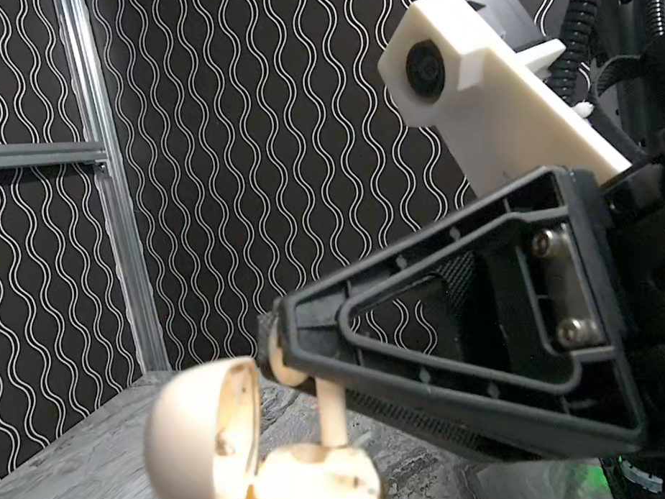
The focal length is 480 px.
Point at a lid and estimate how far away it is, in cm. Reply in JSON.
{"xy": [208, 413], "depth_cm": 7.2}
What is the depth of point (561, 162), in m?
0.149
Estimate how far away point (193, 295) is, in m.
0.918
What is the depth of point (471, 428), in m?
0.109
